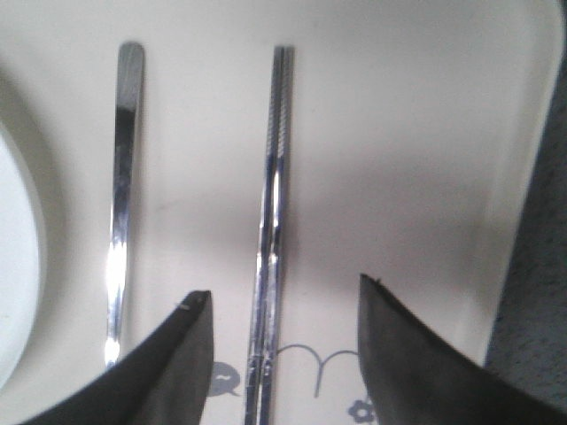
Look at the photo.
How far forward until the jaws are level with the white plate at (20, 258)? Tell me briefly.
5.7 cm in the pointing direction.
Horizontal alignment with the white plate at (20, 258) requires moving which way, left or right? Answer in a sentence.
The answer is left.
